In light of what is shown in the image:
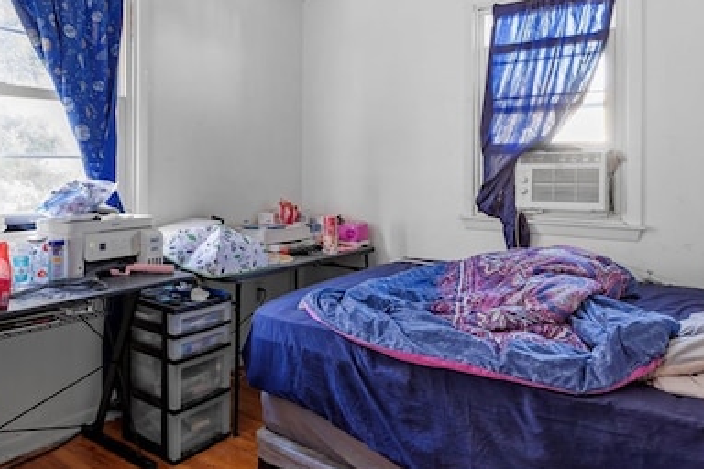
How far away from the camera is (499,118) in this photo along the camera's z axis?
3.28 metres

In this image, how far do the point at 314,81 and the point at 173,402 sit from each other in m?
2.46

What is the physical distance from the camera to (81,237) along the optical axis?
89.2 inches

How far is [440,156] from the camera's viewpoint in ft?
11.6

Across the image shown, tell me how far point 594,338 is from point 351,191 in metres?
2.25

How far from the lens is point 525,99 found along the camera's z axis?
319 cm

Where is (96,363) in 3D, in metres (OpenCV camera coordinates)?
(-1.31, 0.65, 2.82)

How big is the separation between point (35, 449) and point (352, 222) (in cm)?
220

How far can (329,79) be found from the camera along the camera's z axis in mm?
3914

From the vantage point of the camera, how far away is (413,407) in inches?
74.6

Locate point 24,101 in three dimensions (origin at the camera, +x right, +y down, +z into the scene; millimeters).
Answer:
(-1512, -613, 2415)

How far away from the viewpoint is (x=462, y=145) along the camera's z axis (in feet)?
11.3

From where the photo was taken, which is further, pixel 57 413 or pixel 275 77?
pixel 275 77

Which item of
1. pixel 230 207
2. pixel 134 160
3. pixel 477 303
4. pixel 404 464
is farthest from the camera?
pixel 230 207

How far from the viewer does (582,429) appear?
1626mm

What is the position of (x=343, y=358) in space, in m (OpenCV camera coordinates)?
(-0.04, 0.43, 2.04)

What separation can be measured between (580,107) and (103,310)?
2.70m

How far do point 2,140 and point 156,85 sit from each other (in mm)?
872

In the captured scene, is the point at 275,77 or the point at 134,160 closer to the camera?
the point at 134,160

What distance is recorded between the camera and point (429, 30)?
11.4 ft

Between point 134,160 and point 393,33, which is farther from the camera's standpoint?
point 393,33

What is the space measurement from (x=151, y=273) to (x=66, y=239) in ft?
1.25

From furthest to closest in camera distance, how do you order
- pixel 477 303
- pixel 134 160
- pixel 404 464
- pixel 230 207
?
pixel 230 207 → pixel 134 160 → pixel 477 303 → pixel 404 464
